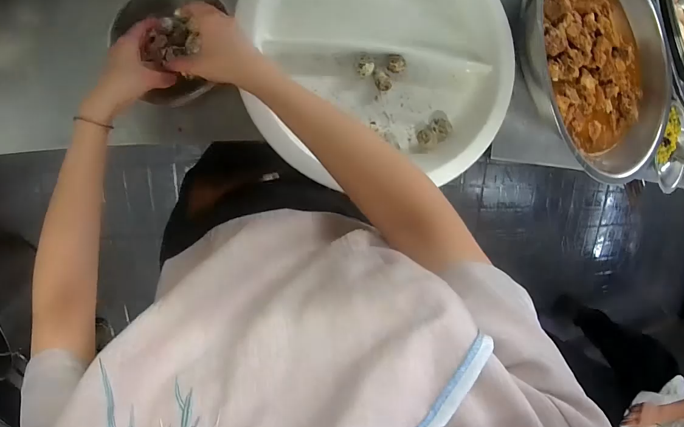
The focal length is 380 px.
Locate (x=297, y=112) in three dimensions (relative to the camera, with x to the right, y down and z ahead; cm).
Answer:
(-3.8, -8.9, 32.3)

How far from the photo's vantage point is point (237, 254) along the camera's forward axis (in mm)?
273

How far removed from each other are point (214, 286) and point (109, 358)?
9.3 centimetres

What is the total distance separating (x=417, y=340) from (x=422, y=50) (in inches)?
17.04

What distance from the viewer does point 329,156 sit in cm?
33.2

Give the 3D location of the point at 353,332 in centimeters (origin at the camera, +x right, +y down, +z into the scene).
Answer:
(0.8, 6.8, 21.1)

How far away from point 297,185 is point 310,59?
0.175 metres

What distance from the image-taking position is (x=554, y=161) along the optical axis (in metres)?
0.611

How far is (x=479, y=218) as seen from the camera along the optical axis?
1612mm

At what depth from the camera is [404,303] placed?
21.4 centimetres

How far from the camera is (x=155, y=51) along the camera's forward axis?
0.386 m

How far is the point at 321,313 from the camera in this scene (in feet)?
0.754

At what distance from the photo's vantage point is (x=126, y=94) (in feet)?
1.018

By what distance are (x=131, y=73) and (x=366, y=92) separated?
310mm

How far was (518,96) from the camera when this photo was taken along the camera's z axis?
21.59 inches

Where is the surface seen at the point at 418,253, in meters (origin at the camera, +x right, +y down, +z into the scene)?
(0.066, 0.033, 0.313)
